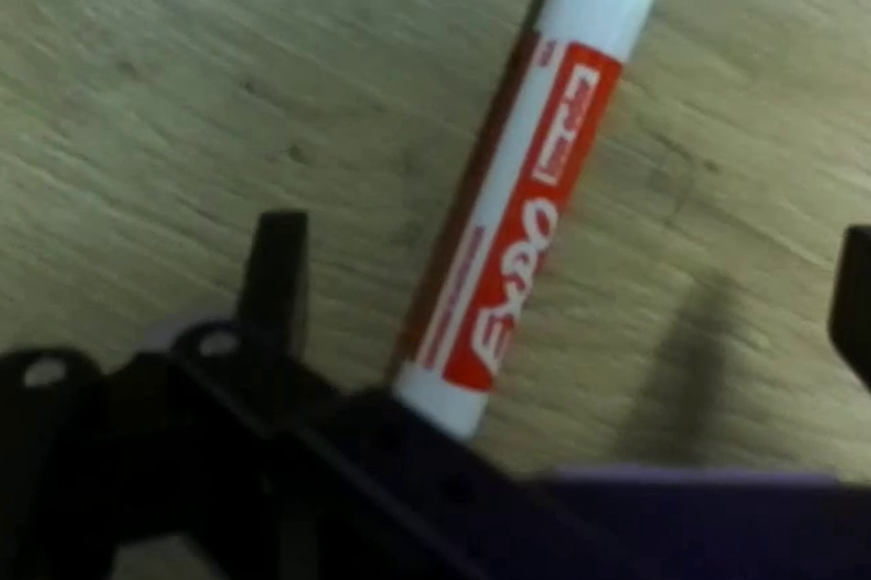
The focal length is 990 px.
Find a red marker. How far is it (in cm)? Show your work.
Pixel: (516, 213)
Opposite edges: (468, 166), (565, 206)
Size in pixels = √((565 − 468)² + (206 − 166)²) = 105 px
True size ≈ 1.9 cm
Distance = focal length × true size / size in pixels = 990 × 1.9 / 105 = 17.9 cm
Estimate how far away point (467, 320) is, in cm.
17.7
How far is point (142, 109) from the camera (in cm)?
18.3
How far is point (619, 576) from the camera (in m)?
0.073
